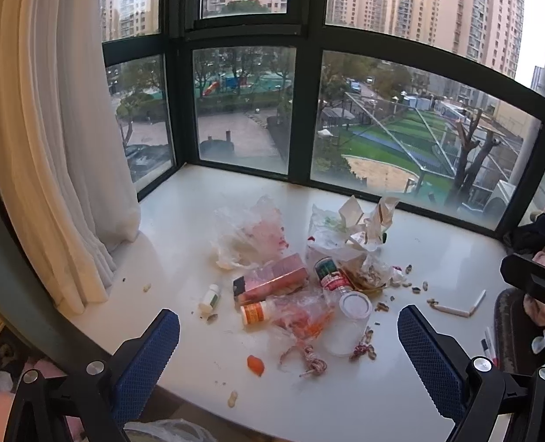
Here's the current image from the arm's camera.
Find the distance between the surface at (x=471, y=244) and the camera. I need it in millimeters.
approx. 735 mm
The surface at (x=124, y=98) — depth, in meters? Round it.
approx. 0.71 m
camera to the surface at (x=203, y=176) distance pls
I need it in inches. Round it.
approx. 41 in
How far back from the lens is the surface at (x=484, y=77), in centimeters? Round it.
approx. 51 cm
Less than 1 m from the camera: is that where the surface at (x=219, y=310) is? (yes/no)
yes
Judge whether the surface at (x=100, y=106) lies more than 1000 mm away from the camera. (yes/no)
no
